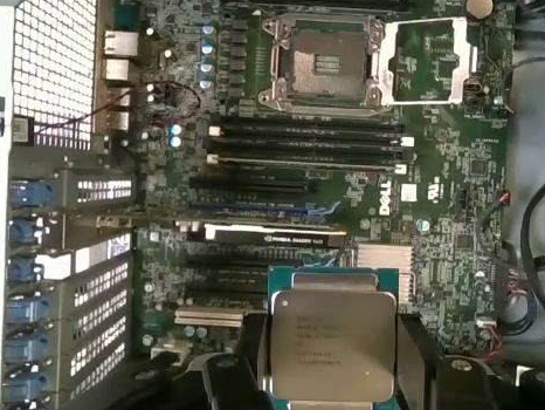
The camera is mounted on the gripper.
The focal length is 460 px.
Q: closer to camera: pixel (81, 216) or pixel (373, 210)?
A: Pixel (81, 216)
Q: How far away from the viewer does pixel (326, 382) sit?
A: 0.161 meters
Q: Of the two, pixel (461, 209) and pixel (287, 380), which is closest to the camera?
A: Pixel (287, 380)
